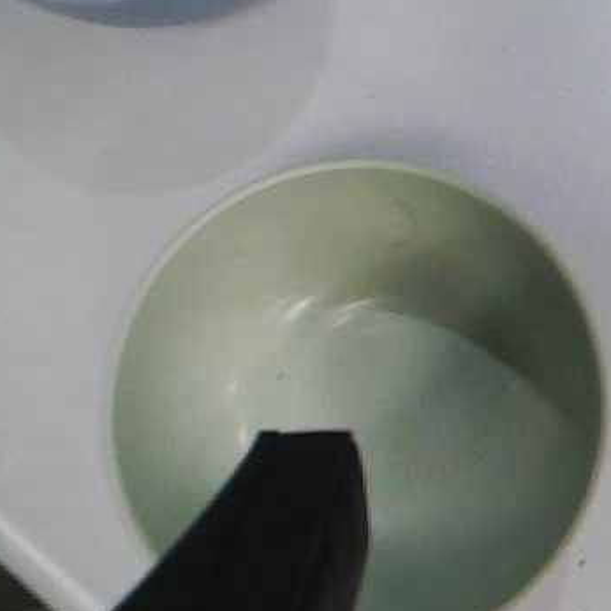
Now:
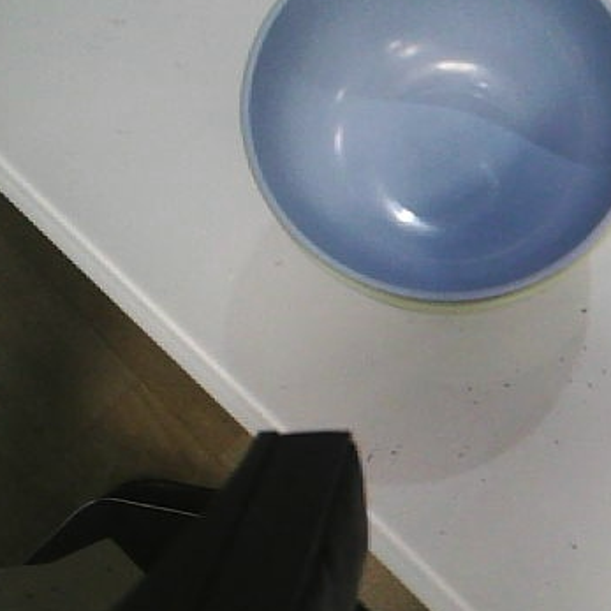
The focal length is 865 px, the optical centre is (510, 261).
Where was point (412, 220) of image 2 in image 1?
hidden
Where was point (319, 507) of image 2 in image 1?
on the gripper
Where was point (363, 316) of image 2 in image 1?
hidden
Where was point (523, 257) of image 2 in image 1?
[492, 553]
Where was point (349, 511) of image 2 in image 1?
on the gripper
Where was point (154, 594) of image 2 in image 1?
on the gripper
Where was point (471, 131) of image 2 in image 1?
[414, 356]
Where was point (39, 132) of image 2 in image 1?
out of view
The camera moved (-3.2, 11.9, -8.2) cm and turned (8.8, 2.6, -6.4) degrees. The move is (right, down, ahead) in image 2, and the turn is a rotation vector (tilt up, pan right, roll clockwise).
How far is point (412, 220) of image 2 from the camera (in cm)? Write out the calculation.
Same point in image 1: hidden, so can't triangulate
Depth ~ 33.4 cm
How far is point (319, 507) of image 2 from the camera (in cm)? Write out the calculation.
Same point in image 1: it moves with the camera, so can't triangulate
Depth ~ 9.3 cm
